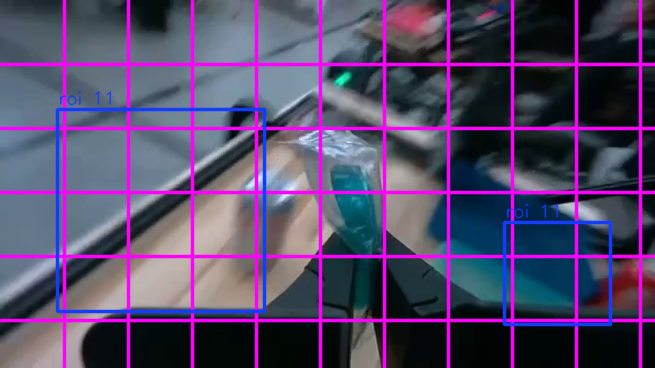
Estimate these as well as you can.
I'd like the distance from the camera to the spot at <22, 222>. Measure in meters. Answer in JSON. {"result_m": 1.296}
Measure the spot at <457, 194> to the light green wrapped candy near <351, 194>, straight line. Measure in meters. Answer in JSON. {"result_m": 0.633}
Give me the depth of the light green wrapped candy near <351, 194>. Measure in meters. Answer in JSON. {"result_m": 0.094}
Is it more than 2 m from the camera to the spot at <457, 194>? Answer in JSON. {"result": false}
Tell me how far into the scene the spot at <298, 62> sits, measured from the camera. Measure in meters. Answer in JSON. {"result_m": 3.420}
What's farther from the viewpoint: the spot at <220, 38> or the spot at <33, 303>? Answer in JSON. {"result": "spot at <220, 38>"}
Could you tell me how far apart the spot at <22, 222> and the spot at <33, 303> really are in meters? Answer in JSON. {"result_m": 1.358}
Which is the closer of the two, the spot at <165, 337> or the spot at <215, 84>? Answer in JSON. {"result": "spot at <165, 337>"}
